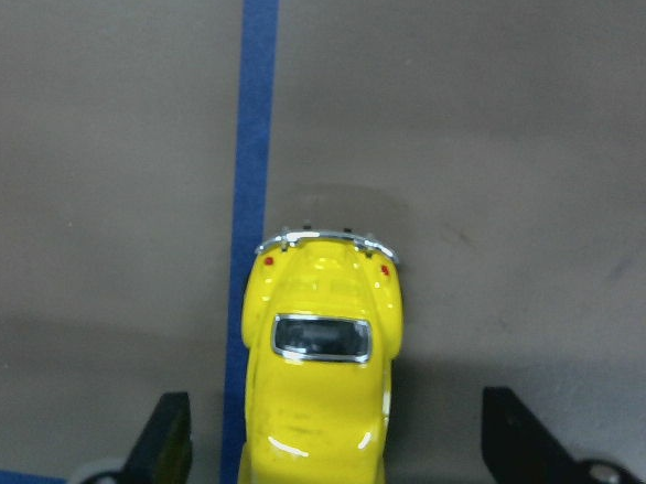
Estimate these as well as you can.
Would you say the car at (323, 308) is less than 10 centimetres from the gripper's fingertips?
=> Yes
